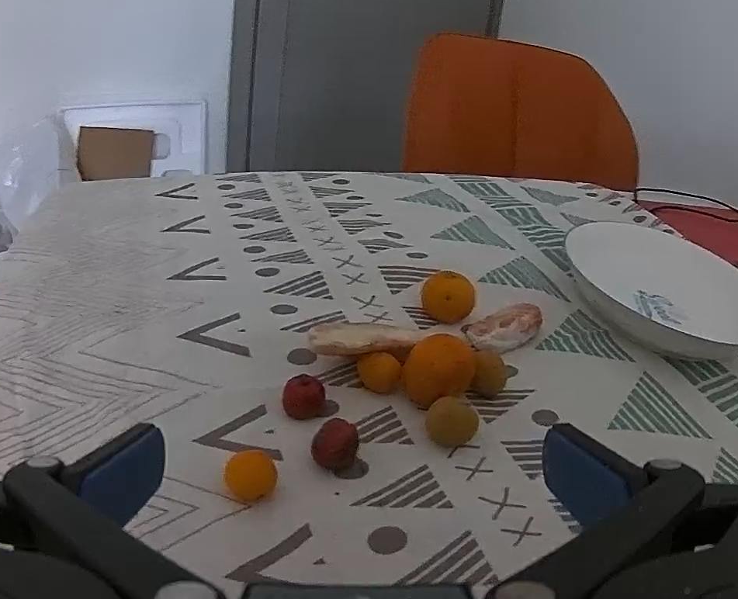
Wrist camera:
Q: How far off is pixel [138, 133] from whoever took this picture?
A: 159.2 centimeters
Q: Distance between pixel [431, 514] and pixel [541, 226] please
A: 39.1 centimeters
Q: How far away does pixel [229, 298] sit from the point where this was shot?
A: 39.3 centimeters
